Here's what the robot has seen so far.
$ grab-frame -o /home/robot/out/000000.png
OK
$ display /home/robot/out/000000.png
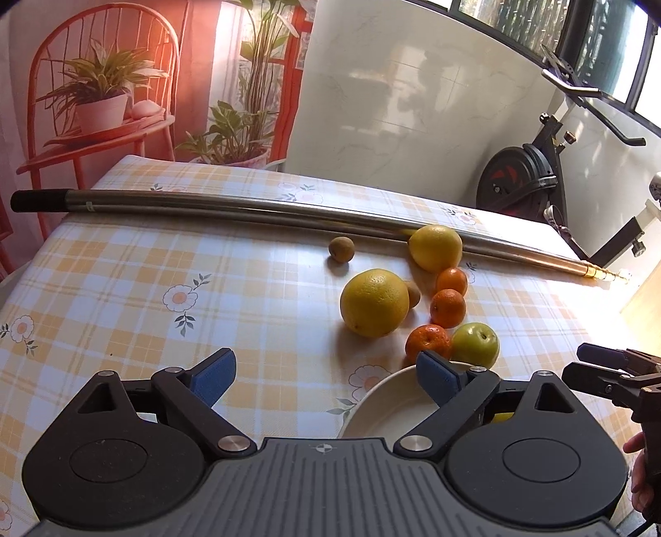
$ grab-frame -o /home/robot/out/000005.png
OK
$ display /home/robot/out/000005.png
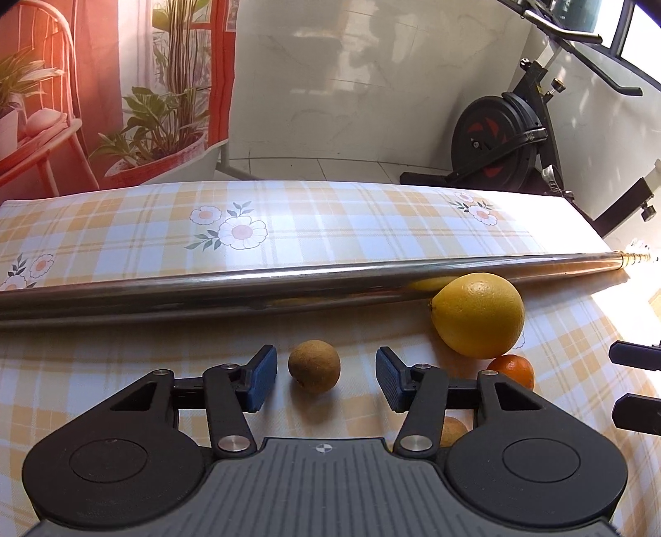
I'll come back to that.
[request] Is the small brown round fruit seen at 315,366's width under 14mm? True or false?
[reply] False
